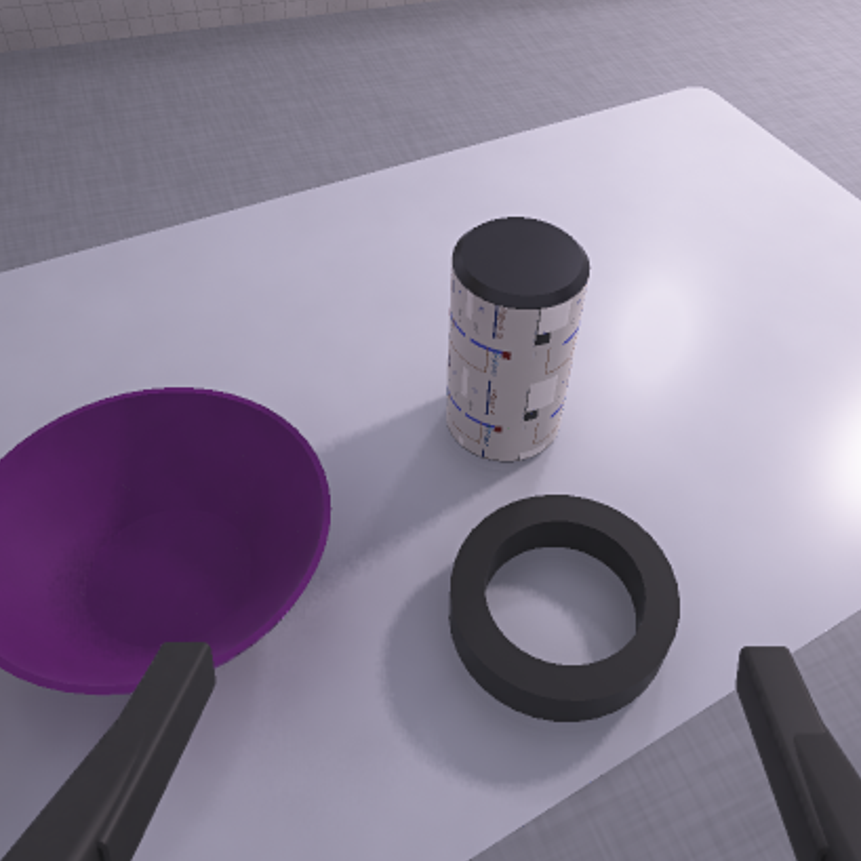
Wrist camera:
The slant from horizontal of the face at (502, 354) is 90 degrees.
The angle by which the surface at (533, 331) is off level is 90 degrees.
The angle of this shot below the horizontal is 50 degrees.
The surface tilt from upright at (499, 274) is 90 degrees.
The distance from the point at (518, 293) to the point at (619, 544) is 0.13 meters.
